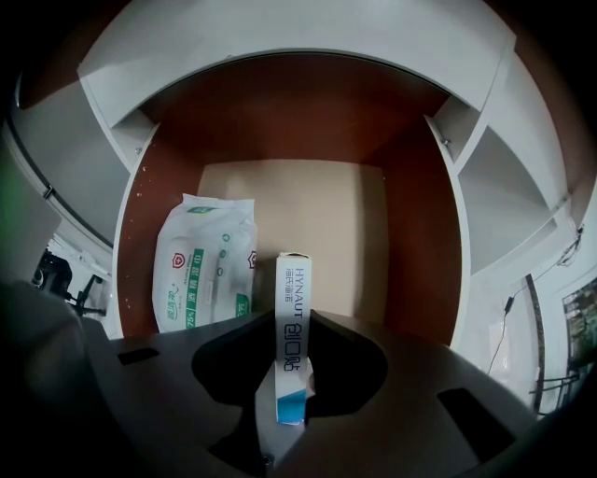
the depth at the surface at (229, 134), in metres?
Depth: 0.146 m.
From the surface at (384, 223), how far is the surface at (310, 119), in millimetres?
Somewhere around 163 mm.
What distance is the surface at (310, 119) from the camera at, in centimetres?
12.7 cm.
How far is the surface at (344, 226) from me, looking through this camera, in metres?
0.179 m.
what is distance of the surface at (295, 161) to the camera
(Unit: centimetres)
That's 19.2 cm.
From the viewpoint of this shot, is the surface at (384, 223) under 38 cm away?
yes
